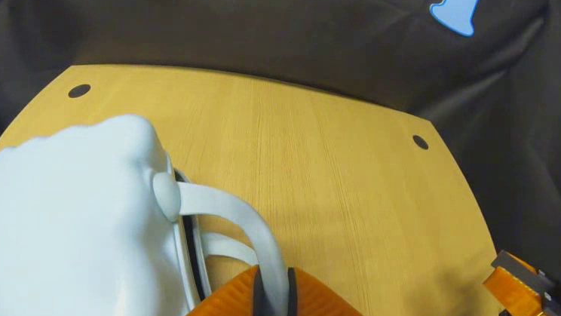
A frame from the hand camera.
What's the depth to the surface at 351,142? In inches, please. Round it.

19 inches

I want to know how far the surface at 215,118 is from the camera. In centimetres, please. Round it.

43 centimetres

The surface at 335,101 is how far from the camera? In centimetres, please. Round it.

59 centimetres

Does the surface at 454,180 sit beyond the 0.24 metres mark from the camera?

yes

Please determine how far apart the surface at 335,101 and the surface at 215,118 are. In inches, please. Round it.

12 inches

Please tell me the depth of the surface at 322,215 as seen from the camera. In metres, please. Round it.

0.35 metres

